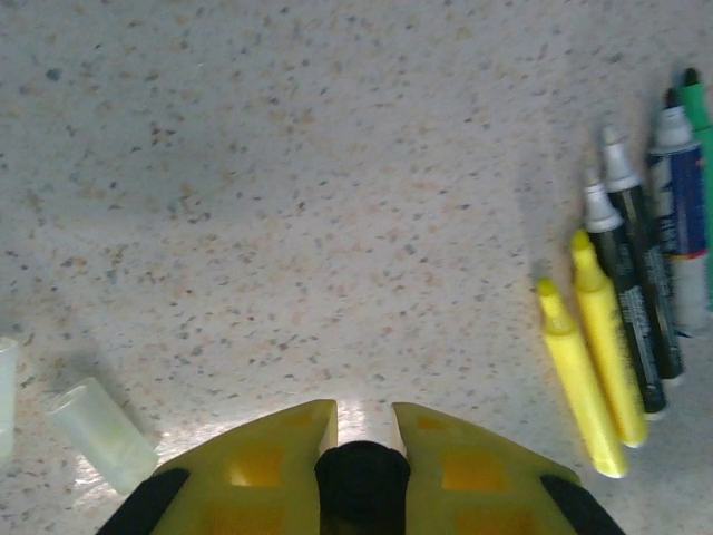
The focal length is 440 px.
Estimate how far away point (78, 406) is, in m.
0.131
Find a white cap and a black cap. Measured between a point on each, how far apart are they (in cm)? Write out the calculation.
White cap: pixel (100, 429), depth ≈ 13.6 cm
Black cap: pixel (362, 476), depth ≈ 7.4 cm
Difference across the image ≈ 8.3 cm
Depth difference = 13.6 - 7.4 = 6.2 cm
Distance = √(difference across the image² + depth difference²) = √(8.3² + 6.2²) = 10.4 cm
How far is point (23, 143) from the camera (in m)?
0.117
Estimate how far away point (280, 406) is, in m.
0.160
